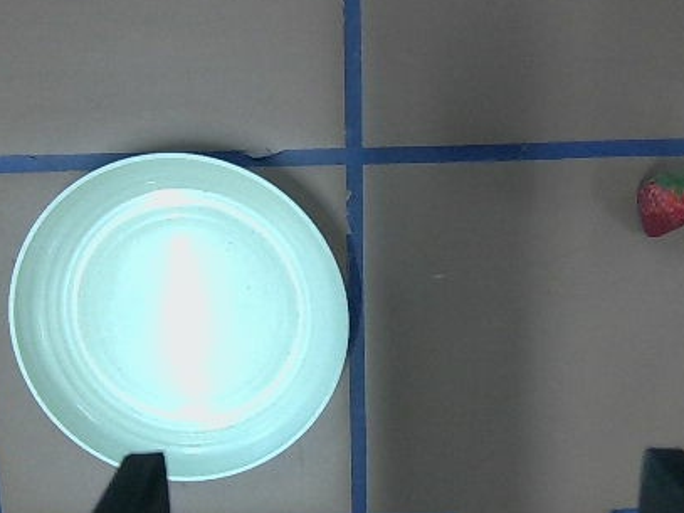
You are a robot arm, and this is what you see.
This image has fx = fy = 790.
Along the gripper's pointing direction, the plate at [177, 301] lies ahead of the fingertips by 0.309 m.
Centering the tool tip on the plate calls for a sideways translation of 0.120 m to the left.
